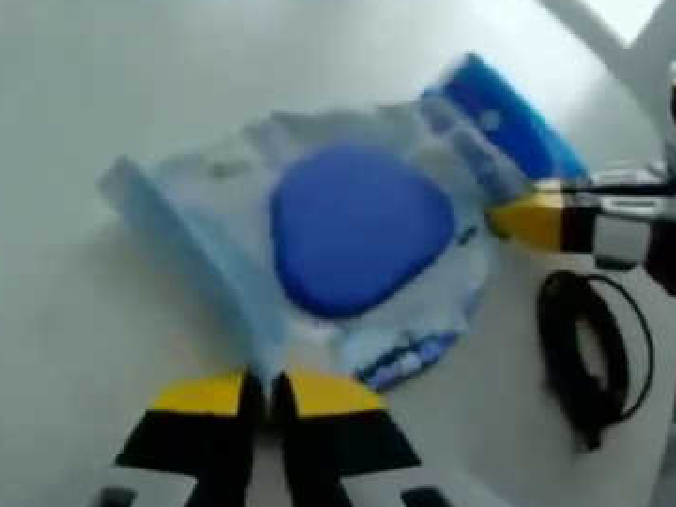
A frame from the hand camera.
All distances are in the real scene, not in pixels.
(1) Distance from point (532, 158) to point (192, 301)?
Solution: That's roughly 25.2 cm.
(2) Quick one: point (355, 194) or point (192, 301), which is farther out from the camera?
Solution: Point (355, 194), by depth.
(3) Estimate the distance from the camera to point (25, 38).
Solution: Depth: 15.2 cm.
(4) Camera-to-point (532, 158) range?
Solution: About 26.7 cm from the camera.
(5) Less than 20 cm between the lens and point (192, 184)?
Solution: Yes
